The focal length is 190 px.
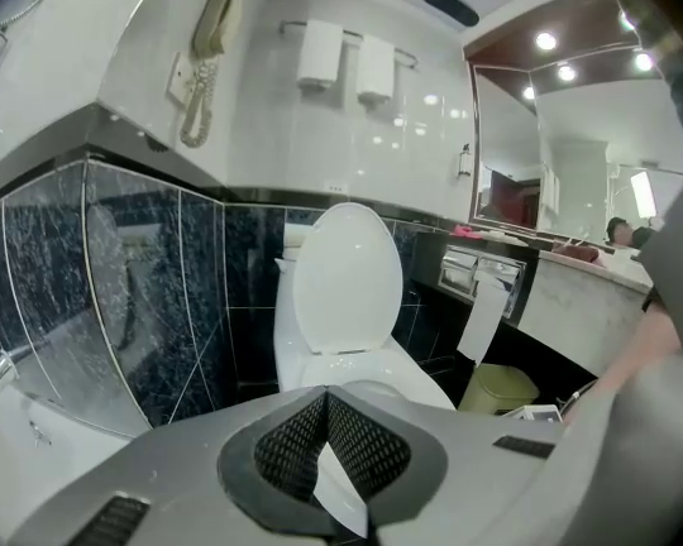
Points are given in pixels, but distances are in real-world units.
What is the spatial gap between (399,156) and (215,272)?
0.844m

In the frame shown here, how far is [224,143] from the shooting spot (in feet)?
1.663

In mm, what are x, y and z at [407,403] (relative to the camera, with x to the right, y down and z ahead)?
(32, 61, 76)

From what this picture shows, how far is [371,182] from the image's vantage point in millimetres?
748

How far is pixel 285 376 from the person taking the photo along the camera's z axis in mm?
438

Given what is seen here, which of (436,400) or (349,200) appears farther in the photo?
(349,200)

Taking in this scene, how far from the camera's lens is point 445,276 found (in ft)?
2.304

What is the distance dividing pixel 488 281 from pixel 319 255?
0.528 metres

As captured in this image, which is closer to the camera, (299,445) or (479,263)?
(299,445)

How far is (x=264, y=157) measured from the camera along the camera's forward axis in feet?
1.990

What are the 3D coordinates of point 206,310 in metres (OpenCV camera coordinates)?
(-0.379, 0.100, 0.459)

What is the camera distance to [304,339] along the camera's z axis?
51.5 cm

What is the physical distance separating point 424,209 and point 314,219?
515mm

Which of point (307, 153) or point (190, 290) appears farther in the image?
point (307, 153)

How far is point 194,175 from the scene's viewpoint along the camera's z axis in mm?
339

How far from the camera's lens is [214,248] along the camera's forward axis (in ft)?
1.737

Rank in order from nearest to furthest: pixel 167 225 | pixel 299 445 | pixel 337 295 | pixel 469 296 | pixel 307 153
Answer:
pixel 299 445 → pixel 167 225 → pixel 337 295 → pixel 469 296 → pixel 307 153

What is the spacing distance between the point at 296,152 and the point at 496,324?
34.00 inches

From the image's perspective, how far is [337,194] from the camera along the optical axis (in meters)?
0.718

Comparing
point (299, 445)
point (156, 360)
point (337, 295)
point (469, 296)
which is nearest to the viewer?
point (299, 445)

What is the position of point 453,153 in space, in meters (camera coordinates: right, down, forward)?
(0.564, -0.607, 0.829)

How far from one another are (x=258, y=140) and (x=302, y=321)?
645mm

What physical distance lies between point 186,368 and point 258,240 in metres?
0.489
